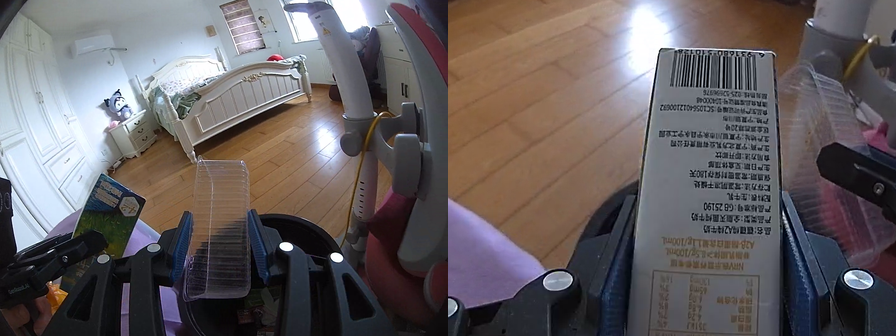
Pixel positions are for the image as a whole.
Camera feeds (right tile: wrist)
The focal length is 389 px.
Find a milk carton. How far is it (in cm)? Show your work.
Pixel: (709, 237)
Edges: (633, 249), (781, 252)
Size in the image = sqrt((781 - 633)**2 + (252 - 249)**2) = 148 px
Physical size ~ 3.8 cm
Depth = focal length * physical size / size in the image = 389 * 3.8 / 148 = 10.0 cm
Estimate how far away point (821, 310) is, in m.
0.071
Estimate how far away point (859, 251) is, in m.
0.183
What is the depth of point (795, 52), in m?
1.862
